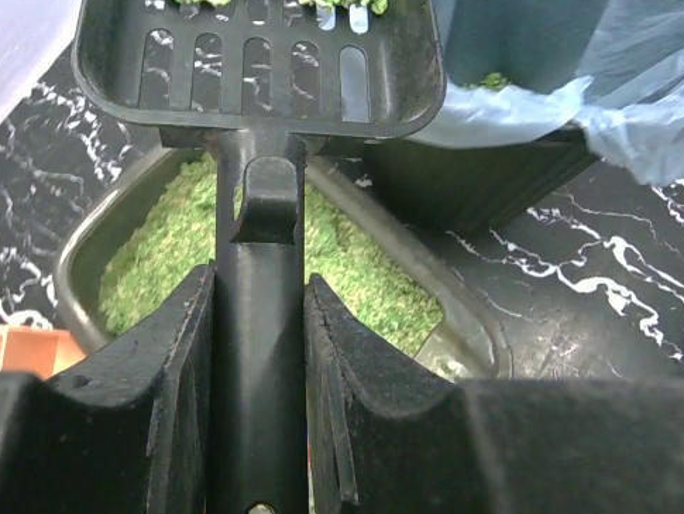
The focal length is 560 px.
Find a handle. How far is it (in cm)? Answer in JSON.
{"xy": [260, 429], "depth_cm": 11.0}
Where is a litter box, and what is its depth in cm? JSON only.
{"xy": [466, 345], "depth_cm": 41.0}
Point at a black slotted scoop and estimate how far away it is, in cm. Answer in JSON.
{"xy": [263, 136], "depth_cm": 13.6}
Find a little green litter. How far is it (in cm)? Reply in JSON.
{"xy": [175, 242], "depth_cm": 53.2}
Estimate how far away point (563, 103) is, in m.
0.255
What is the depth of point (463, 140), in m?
0.280
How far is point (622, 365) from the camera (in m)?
0.462
